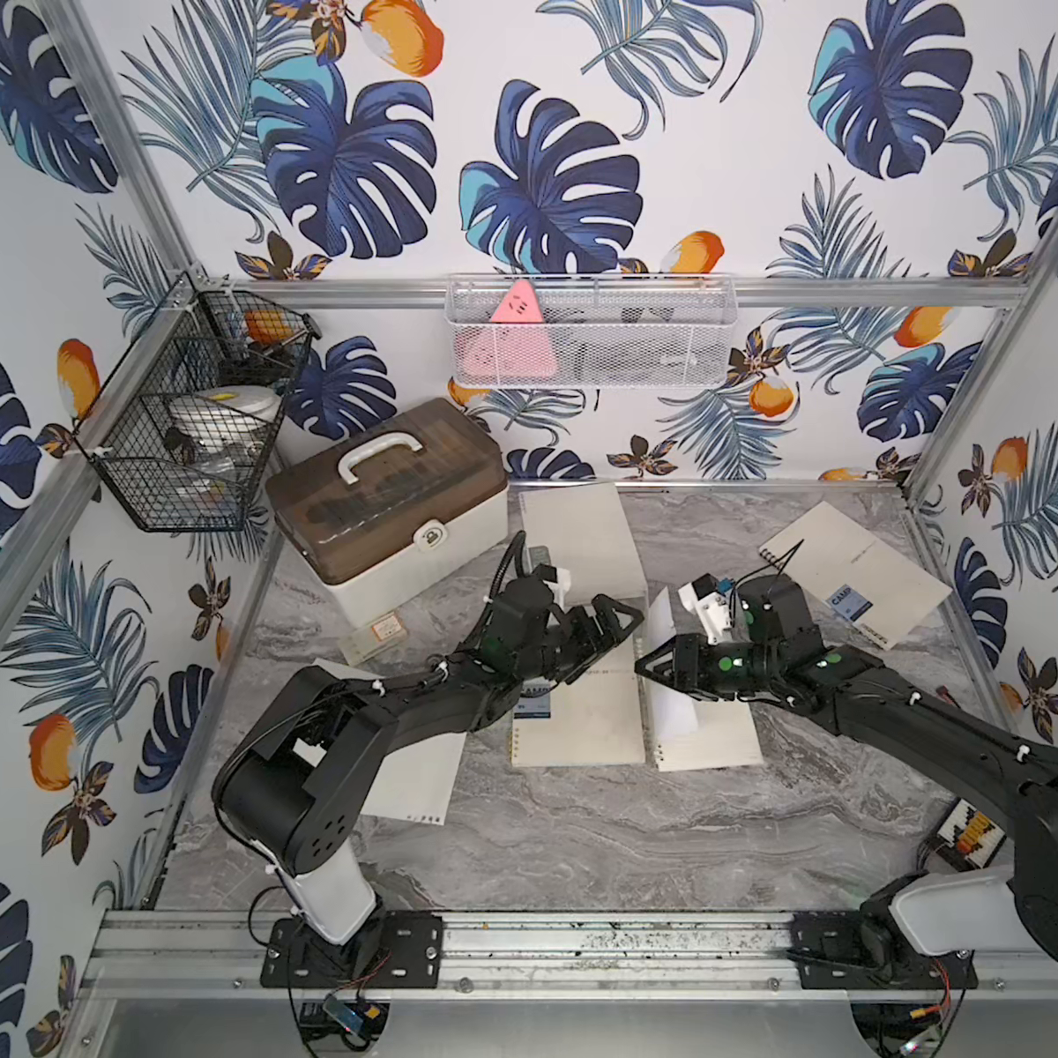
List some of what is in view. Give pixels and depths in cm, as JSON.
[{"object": "brown lid storage box", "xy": [351, 504], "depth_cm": 99.1}]
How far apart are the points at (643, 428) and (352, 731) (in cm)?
84.1
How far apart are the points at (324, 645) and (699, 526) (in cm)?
66.4
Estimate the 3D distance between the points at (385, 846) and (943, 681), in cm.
83.1
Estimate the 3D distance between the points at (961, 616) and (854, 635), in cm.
23.2
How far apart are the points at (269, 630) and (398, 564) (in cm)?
26.5
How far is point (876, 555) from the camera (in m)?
1.14
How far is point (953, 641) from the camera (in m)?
1.05
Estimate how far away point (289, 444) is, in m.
1.20
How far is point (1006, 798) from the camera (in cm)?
46.5
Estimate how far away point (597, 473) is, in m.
1.27
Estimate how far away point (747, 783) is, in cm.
88.9
